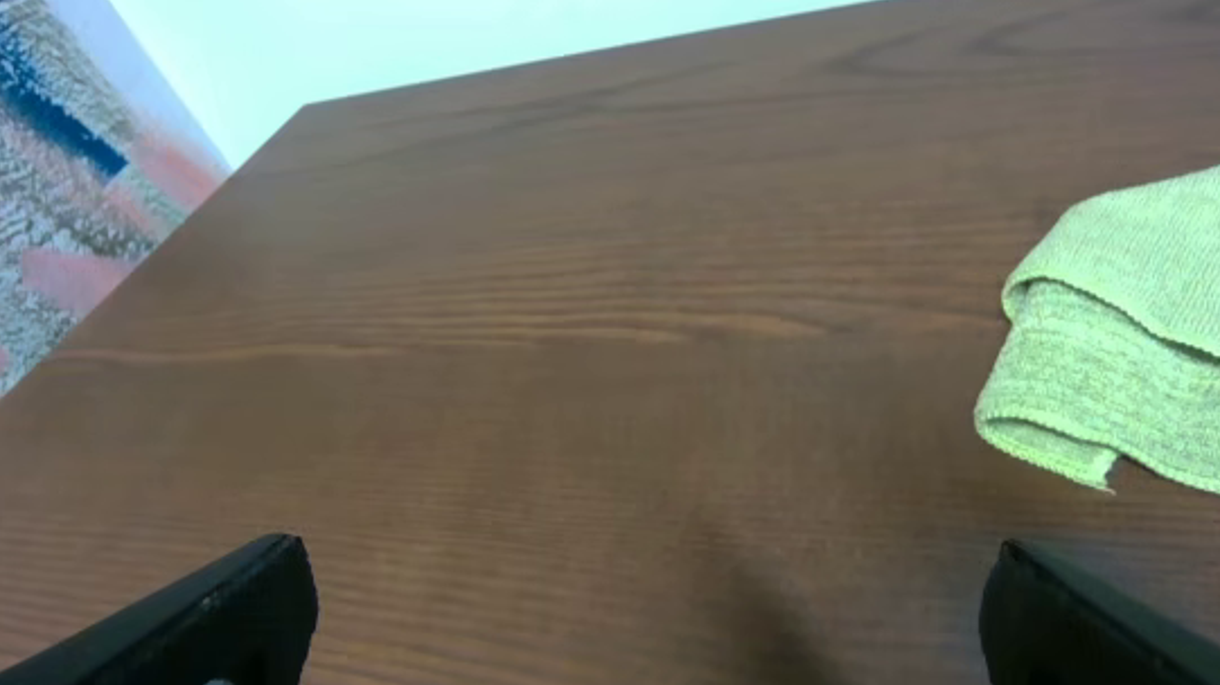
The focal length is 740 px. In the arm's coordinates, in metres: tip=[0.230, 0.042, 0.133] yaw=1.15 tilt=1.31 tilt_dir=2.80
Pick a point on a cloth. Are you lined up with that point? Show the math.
Cloth: pixel (1180, 359)
Where the gripper would land if it went straight down: below the picture
Gap right in the picture ≈ 0.161 m
Gap up in the picture ≈ 0.133 m
Picture right, in the arm's axes = (cos(yaw), sin(yaw)) = (cos(1.15), sin(1.15)) = (0.408, 0.913)
Picture up, in the arm's axes = (-sin(yaw), cos(yaw)) = (-0.913, 0.408)
Move = gap right * picture right + gap up * picture up = 0.161 * (0.408, 0.913) + 0.133 * (-0.913, 0.408) = (-0.056, 0.201) m
New position = tip + move = (0.230, 0.042) + (-0.056, 0.201) = (0.174, 0.243) m
Distance to move = sqrt((-0.056)^2 + 0.201^2) = 0.209 m
Lined up (within 0.02 m)? 0.209 >= 0.02, so no
